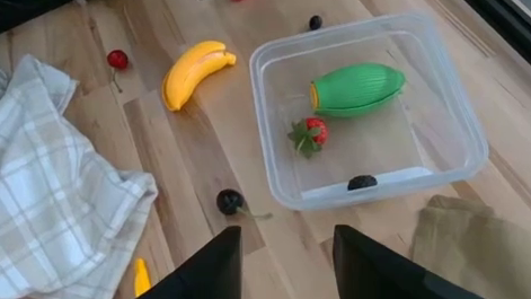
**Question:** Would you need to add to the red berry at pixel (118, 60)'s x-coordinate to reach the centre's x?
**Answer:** Yes

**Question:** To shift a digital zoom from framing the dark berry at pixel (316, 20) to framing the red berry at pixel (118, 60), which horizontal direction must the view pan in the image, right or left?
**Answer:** Left

